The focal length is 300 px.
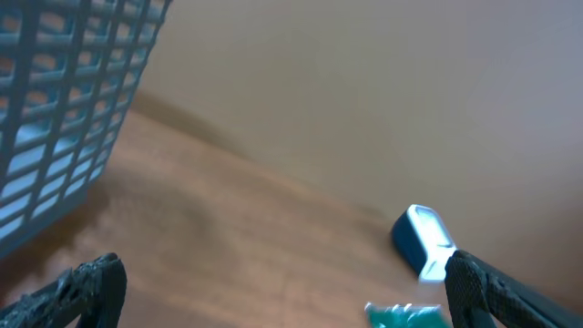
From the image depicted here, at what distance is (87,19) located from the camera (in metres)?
0.18

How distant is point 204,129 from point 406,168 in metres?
0.44

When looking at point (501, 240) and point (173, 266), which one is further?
point (501, 240)

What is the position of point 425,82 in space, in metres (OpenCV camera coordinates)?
(0.258, -0.158, 0.566)

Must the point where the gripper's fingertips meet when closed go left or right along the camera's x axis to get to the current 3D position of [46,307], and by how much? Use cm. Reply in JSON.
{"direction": "left", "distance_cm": 5.2}

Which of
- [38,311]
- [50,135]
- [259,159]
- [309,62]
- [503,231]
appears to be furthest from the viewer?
[503,231]

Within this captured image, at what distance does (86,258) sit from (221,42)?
1.387 ft

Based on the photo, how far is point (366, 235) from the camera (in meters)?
0.58

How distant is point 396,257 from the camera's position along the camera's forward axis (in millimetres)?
559

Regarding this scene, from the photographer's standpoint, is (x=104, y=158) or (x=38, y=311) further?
(x=104, y=158)

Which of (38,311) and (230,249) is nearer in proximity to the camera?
(38,311)

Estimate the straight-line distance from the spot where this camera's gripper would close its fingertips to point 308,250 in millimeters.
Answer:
375

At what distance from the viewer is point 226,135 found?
62.5 centimetres

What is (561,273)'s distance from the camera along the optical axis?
0.74m

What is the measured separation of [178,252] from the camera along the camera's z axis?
0.34 m

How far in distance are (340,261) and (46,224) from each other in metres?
0.38

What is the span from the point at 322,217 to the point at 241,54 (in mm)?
345

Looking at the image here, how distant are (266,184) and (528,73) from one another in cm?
54.1

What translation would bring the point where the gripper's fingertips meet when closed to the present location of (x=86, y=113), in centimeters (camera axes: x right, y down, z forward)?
(-16.4, -7.5, 14.0)

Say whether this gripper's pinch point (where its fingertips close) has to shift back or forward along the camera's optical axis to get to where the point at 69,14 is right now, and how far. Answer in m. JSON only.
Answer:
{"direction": "forward", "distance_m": 0.068}

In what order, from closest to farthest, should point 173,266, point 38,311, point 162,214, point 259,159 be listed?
point 38,311 → point 173,266 → point 162,214 → point 259,159

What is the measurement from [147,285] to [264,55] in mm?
432

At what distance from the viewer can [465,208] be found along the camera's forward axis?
67.6 cm

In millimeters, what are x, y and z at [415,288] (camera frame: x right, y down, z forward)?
(211, 210, 499)

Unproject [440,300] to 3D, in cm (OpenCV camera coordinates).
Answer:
(4.4, 4.0, 8.7)

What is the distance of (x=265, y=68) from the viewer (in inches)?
22.34

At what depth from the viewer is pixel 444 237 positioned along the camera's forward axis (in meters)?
0.56
